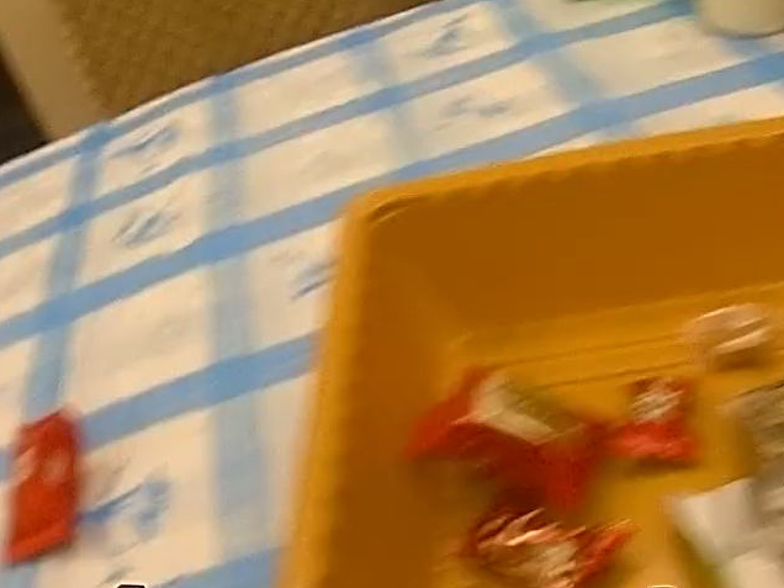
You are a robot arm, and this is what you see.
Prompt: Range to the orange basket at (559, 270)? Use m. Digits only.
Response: 0.38

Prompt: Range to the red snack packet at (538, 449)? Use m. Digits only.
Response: 0.31

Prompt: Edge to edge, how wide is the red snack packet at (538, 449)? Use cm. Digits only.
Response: 3

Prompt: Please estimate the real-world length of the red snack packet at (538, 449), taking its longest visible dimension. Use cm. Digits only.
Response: 6

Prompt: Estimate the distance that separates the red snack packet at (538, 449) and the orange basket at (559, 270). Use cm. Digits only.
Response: 10

